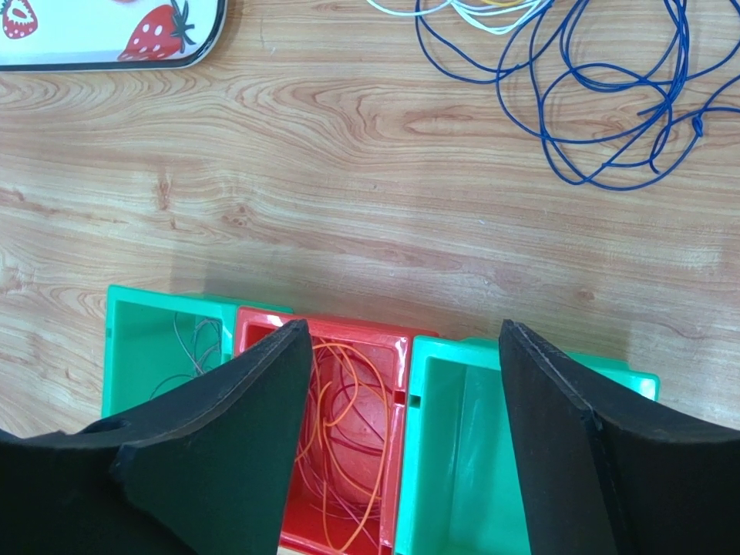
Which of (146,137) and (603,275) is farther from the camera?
(146,137)

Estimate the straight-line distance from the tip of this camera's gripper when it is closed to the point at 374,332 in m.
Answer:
0.130

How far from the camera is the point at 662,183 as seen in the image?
0.915 ft

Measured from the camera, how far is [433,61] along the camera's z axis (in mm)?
338

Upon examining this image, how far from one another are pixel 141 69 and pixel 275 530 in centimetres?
47.5

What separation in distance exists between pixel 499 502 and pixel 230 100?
0.374 metres

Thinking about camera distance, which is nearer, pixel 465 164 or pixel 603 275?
pixel 603 275

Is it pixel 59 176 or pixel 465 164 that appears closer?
pixel 465 164

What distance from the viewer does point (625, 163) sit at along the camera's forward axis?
0.287 m

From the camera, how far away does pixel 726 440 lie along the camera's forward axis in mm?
40

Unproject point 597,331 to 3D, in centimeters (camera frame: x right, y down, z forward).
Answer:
(14.1, 3.3, 29.6)

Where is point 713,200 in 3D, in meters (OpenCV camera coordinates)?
(0.195, -0.044, 0.267)

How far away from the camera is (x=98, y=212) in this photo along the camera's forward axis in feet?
1.640

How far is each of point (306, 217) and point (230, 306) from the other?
0.101m

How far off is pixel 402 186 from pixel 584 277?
13.9cm

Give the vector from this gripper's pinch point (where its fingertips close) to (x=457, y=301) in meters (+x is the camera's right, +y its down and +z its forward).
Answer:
(0.050, -0.001, 0.187)

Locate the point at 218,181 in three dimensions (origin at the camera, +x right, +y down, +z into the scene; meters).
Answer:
(-0.127, -0.081, 0.431)

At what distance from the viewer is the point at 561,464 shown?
3.41 inches

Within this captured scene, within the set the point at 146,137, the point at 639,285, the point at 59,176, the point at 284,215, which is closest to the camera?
the point at 639,285

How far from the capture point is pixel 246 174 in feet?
1.369

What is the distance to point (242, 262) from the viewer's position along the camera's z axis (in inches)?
16.55

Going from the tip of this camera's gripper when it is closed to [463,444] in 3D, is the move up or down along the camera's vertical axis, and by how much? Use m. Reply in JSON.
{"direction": "down", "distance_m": 0.097}

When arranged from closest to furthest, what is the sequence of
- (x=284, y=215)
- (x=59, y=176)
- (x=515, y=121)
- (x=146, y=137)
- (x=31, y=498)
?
(x=31, y=498)
(x=515, y=121)
(x=284, y=215)
(x=146, y=137)
(x=59, y=176)

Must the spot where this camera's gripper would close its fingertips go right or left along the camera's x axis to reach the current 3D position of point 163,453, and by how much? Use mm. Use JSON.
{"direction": "left", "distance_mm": 36}

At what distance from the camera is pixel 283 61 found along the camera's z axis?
1.308 ft

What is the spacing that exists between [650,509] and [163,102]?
19.47 inches

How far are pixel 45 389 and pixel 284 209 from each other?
350 mm
